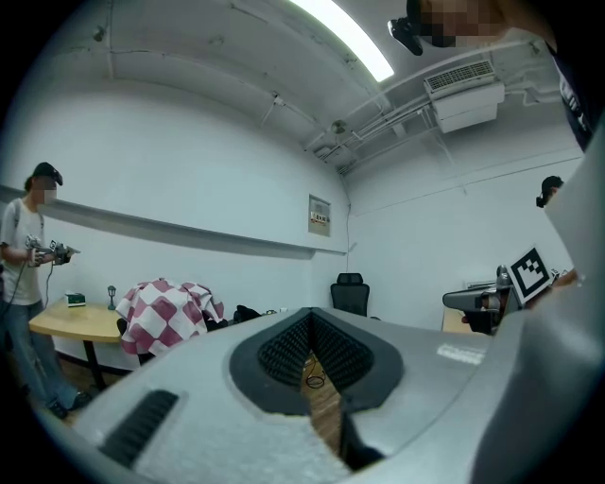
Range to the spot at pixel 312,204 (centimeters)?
197 centimeters

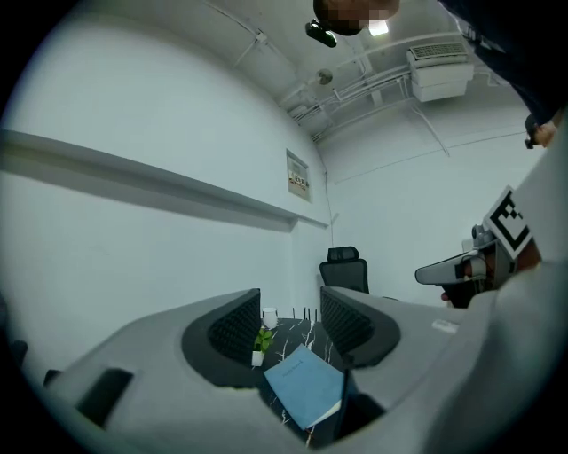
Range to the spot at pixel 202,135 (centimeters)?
63 centimeters

